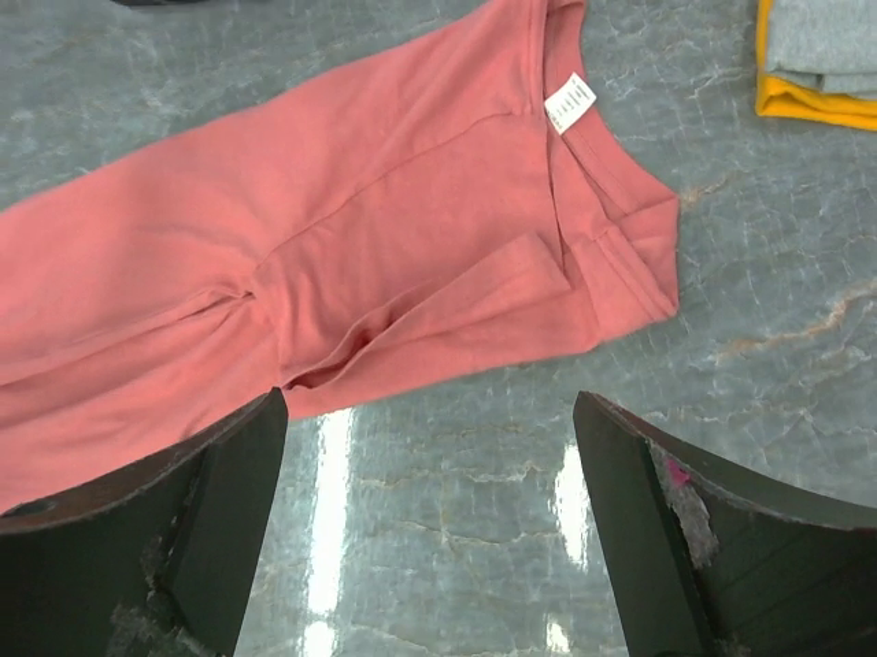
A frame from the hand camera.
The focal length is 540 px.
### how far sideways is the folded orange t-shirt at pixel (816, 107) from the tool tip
Should be 241 mm to the right.

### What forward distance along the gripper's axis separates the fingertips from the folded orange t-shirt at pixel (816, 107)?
Something like 238 mm.

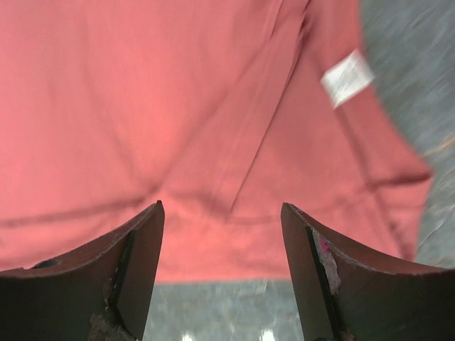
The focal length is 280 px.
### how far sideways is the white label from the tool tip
Should be 96 mm to the right.

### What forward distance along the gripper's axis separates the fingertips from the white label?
Something like 112 mm.

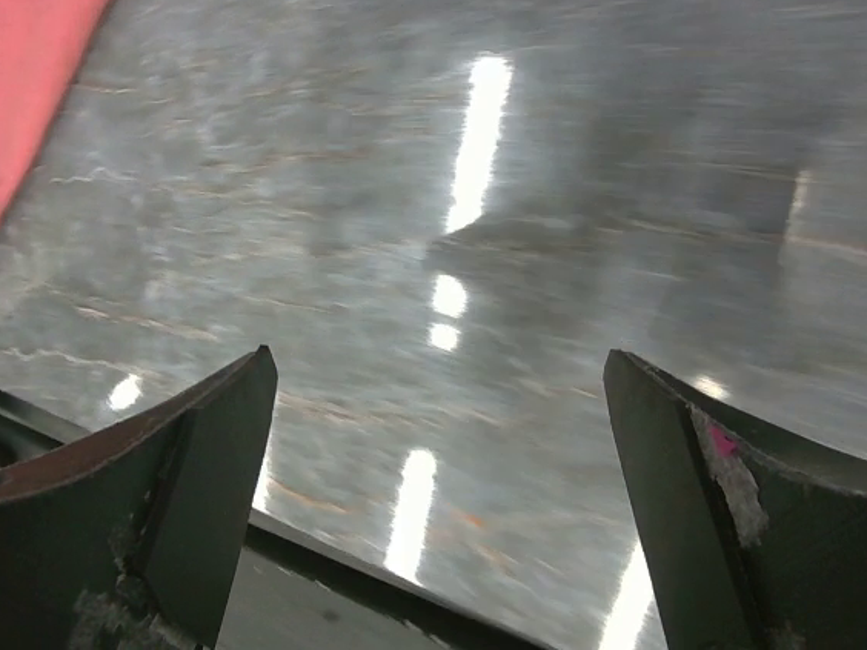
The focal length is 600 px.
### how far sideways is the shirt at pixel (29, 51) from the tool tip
Should be 151 mm to the left.

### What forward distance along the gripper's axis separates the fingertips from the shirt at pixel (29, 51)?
Something like 127 mm.

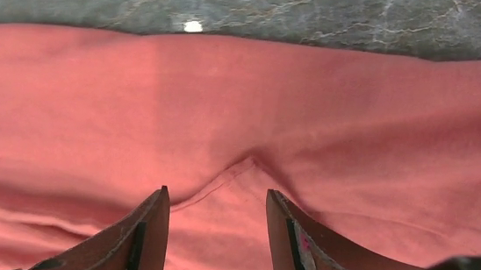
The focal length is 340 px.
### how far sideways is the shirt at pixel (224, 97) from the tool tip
Should be 3 mm to the right.

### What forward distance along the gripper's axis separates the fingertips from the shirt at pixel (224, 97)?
Something like 50 mm.

